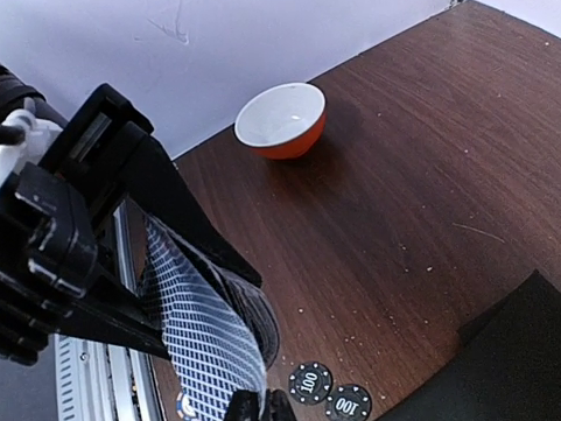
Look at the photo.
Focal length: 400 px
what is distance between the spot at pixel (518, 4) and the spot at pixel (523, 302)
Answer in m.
0.521 m
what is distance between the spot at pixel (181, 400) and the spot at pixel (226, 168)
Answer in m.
0.309 m
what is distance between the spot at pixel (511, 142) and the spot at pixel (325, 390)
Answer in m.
0.326 m
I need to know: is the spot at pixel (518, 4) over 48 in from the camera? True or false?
false
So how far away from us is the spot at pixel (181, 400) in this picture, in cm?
34.3 cm
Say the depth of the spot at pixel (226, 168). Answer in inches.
21.1 in
